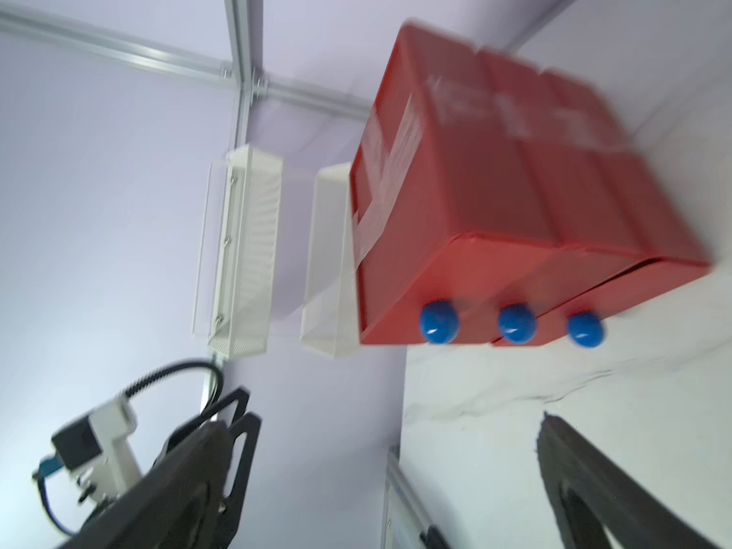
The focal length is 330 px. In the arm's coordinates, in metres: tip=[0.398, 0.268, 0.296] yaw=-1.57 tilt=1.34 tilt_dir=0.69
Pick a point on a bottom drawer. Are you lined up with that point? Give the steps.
Bottom drawer: at (626, 289)
Where the gripper would land if lowered straight down: right of the picture
Offset right in the picture ≈ -0.070 m
Offset up in the picture ≈ 0.085 m
Picture right, in the arm's axes = (cos(yaw), sin(yaw)) = (cos(-1.57), sin(-1.57)) = (0.001, -1.000)
Picture up, in the arm's axes = (-sin(yaw), cos(yaw)) = (1.000, 0.001)
Move = offset right * picture right + offset up * picture up = -0.070 * (0.001, -1.000) + 0.085 * (1.000, 0.001) = (0.085, 0.070) m
New position = tip + move = (0.398, 0.268) + (0.085, 0.070) = (0.483, 0.338) m
Distance to move = sqrt(0.085^2 + 0.070^2) = 0.110 m
Lined up (within 0.02 m)? 0.110 >= 0.02, so no
